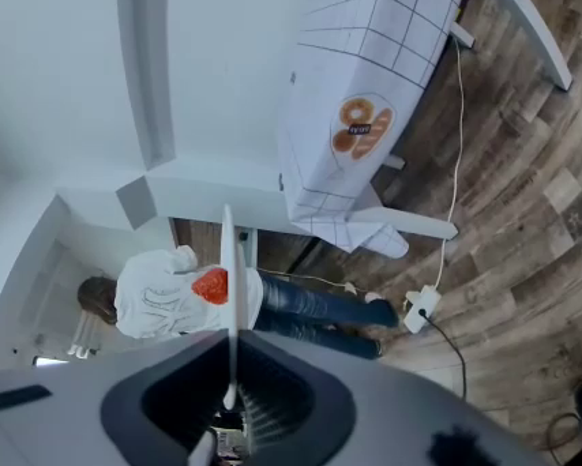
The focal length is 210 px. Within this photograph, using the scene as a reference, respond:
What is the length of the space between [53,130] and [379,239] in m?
1.59

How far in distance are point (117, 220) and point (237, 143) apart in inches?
34.96

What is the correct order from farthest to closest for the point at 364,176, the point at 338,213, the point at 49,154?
the point at 49,154 > the point at 338,213 > the point at 364,176

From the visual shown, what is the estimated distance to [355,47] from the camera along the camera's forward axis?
0.866 ft

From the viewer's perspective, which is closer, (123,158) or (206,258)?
(123,158)

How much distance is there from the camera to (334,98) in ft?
1.08

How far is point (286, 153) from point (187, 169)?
68.7 centimetres

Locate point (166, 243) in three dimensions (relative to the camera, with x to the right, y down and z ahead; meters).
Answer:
(-1.106, 0.103, 1.633)

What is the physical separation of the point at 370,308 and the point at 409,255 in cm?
30.6

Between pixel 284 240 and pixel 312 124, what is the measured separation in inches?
58.22

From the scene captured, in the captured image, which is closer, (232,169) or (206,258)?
(232,169)

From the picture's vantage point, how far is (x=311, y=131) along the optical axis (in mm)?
453

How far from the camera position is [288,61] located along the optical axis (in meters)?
0.74

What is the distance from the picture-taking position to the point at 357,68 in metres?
0.28

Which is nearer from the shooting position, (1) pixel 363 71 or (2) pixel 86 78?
(1) pixel 363 71

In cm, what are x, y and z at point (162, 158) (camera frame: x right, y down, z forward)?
(-74.4, -45.0, 102.0)

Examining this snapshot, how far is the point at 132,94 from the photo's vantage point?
613mm

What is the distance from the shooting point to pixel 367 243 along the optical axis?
0.60 meters

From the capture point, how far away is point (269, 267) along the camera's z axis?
2358mm

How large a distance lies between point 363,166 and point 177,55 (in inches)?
34.91

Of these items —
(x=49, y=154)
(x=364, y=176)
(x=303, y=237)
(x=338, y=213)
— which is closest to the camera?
(x=364, y=176)

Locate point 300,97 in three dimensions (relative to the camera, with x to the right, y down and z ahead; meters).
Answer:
(0.047, -0.414, 0.576)

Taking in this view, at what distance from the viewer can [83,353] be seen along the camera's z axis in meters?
1.70
